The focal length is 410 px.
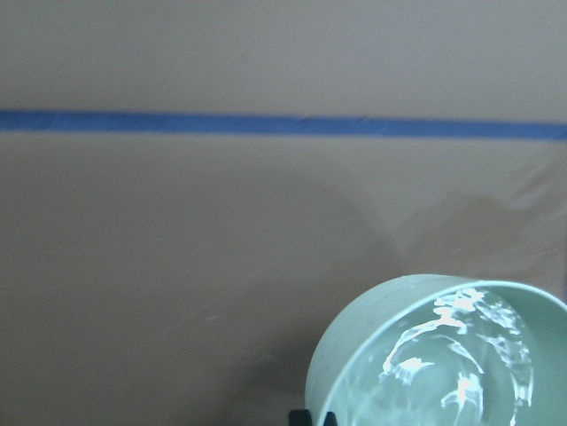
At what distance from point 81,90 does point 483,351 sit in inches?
8.79

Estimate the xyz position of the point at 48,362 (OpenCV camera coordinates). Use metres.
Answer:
(-0.115, 0.072, 0.201)

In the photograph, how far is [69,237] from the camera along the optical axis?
7.76 inches

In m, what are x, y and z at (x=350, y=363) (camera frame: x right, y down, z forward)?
(0.024, 0.053, 0.146)

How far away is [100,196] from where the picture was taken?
19.7cm

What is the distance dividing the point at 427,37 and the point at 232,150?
117 millimetres

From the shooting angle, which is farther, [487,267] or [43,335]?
[487,267]

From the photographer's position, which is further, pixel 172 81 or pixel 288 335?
pixel 288 335

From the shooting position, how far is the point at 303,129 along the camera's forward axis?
209 mm

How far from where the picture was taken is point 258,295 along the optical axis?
0.213 meters

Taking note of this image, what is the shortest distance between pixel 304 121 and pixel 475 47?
100 millimetres

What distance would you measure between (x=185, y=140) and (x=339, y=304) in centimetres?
11.6

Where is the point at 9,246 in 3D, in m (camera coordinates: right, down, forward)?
(-0.129, 0.015, 0.193)

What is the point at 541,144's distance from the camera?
0.753 ft

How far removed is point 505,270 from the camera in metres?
0.234

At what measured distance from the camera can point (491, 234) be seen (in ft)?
0.756

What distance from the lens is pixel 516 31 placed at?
0.220 metres

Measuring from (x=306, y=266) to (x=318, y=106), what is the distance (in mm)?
82

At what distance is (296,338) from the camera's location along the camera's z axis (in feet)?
0.716

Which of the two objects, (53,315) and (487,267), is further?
(487,267)

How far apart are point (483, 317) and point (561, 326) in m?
0.030
